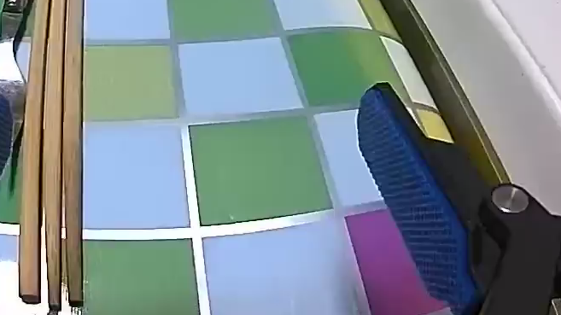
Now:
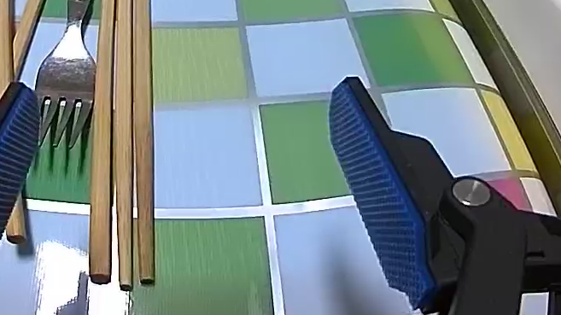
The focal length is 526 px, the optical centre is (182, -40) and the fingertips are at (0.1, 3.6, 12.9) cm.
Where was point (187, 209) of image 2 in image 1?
[115, 231]
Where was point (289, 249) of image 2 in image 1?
[217, 271]
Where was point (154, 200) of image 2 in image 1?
[83, 220]
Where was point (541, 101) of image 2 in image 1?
[479, 120]
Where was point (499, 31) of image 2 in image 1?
[438, 48]
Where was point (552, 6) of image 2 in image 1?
[489, 25]
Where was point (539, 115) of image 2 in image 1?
[477, 134]
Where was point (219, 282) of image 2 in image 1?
[146, 304]
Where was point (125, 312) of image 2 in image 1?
out of view
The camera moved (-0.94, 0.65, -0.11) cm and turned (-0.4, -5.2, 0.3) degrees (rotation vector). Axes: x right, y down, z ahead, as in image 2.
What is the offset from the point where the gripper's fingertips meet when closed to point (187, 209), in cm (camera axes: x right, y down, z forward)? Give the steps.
Match in image 1: (115, 231)
Lens distortion: too large to triangulate
Estimated depth ≈ 16.3 cm
Right of the camera ≈ 0.2 cm
Down from the camera ≈ 8.4 cm
From the fingertips = (right, down, depth) - fingertips = (0.2, 8.4, 16.3) - (0.1, 3.6, 12.9) = (0.1, 4.8, 3.4) cm
Between the fingers? no
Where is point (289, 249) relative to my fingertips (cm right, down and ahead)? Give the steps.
Match in image 1: (217, 271)
Lens distortion: too large to triangulate
Estimated depth ≈ 15.1 cm
Right of the camera ≈ 3.5 cm
Down from the camera ≈ 9.5 cm
From the fingertips = (right, down, depth) - fingertips = (3.5, 9.5, 15.1) - (0.1, 3.6, 12.9) = (3.4, 5.9, 2.2) cm
Between the fingers? no
